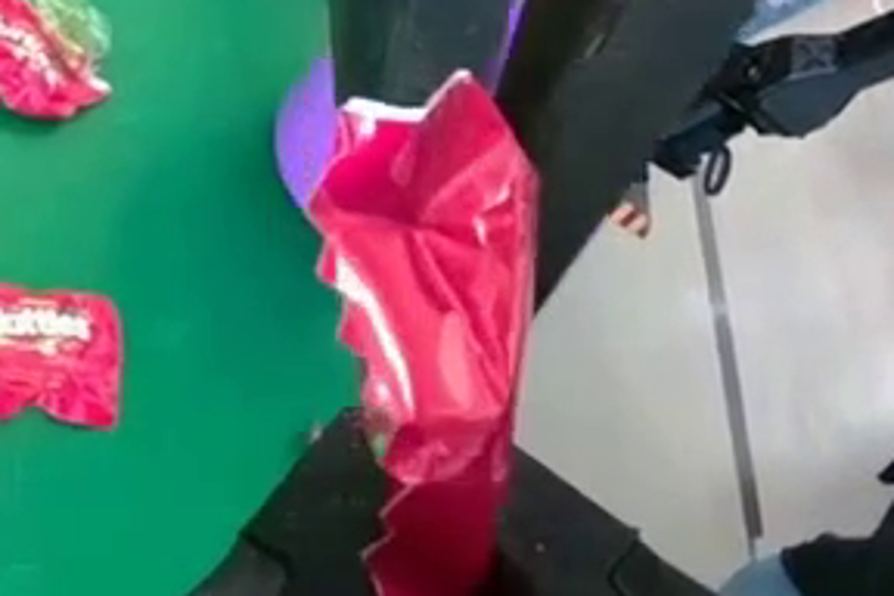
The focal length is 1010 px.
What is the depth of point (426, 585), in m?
0.078
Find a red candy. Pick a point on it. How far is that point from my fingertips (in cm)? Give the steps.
Where the fingertips would meet: pixel (413, 456), depth: about 11.0 cm
Red candy: pixel (38, 336), depth: about 47.0 cm
Forward = object depth - fingertip depth = 47.0 - 11.0 = 36.0 cm
Right of the fingertips: about -14.1 cm
Down from the fingertips: about 0.7 cm
Distance = sqrt(forward^2 + right^2 + down^2) = sqrt(36.0^2 + (-14.1)^2 + 0.7^2) = 38.7 cm
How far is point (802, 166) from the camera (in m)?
3.171
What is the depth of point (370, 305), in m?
0.072
